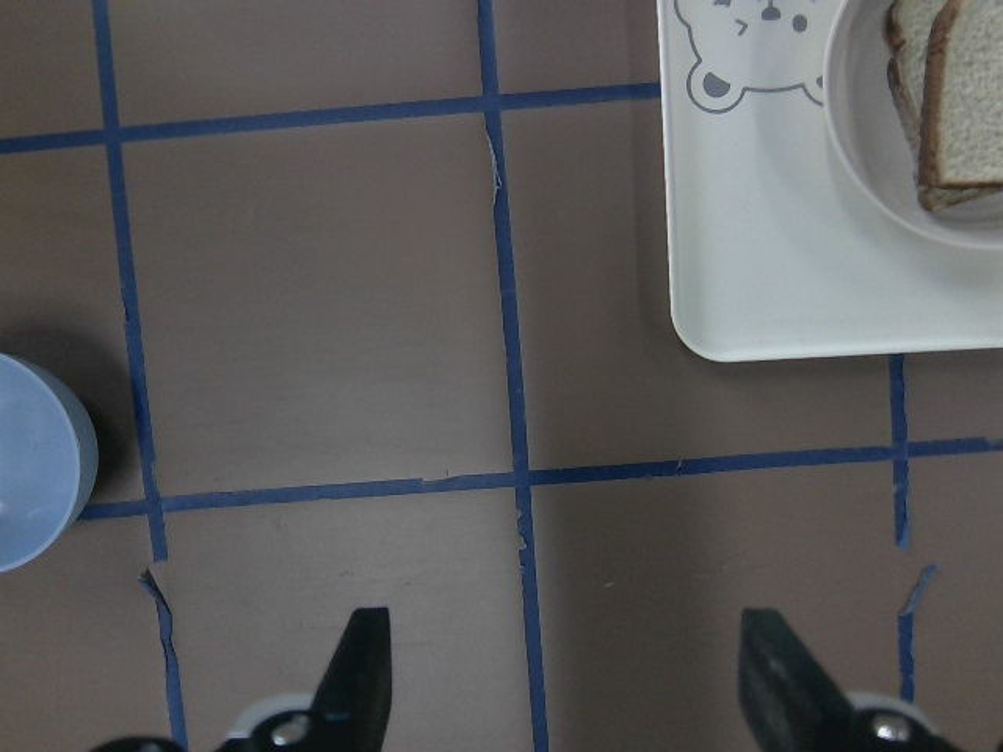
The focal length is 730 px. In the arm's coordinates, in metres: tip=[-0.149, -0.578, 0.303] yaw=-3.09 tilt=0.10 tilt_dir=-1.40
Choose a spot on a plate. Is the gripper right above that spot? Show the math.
Plate: pixel (862, 118)
Where the gripper would land: (535, 460)
Offset right in the picture ≈ 0.208 m
Offset up in the picture ≈ 0.210 m
Picture right, in the arm's axes = (cos(yaw), sin(yaw)) = (cos(-3.09), sin(-3.09)) = (-0.999, -0.052)
Picture up, in the arm's axes = (-sin(yaw), cos(yaw)) = (0.052, -0.999)
Move = offset right * picture right + offset up * picture up = 0.208 * (-0.999, -0.052) + 0.210 * (0.052, -0.999) = (-0.197, -0.221) m
Goal = tip + move = (-0.149, -0.578) + (-0.197, -0.221) = (-0.346, -0.799) m
Distance to move = sqrt((-0.197)^2 + (-0.221)^2) = 0.296 m
Lined up (within 0.02 m)? 0.296 >= 0.02, so no
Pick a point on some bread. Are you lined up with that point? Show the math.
Bread: pixel (963, 105)
Where the gripper would land: (535, 460)
Offset right in the picture ≈ 0.251 m
Offset up in the picture ≈ 0.205 m
Picture right, in the arm's axes = (cos(yaw), sin(yaw)) = (cos(-3.09), sin(-3.09)) = (-0.999, -0.052)
Picture up, in the arm's axes = (-sin(yaw), cos(yaw)) = (0.052, -0.999)
Move = offset right * picture right + offset up * picture up = 0.251 * (-0.999, -0.052) + 0.205 * (0.052, -0.999) = (-0.240, -0.218) m
Goal = tip + move = (-0.149, -0.578) + (-0.240, -0.218) = (-0.389, -0.796) m
Distance to move = sqrt((-0.240)^2 + (-0.218)^2) = 0.324 m
Lined up (within 0.02 m)? 0.324 >= 0.02, so no
